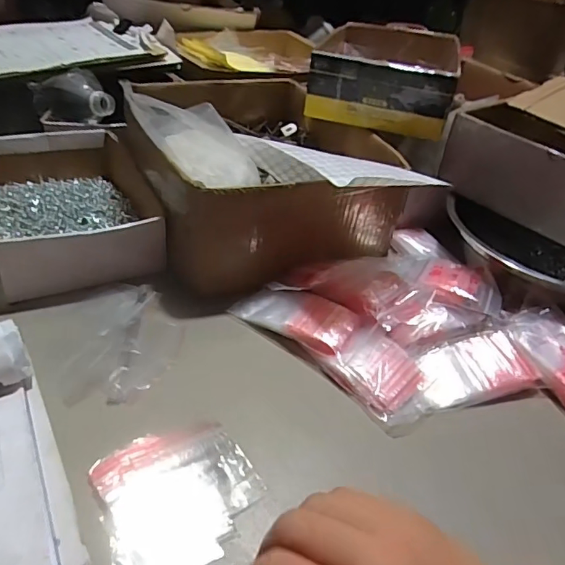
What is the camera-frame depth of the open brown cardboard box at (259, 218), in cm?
57.7
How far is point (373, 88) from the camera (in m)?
0.633
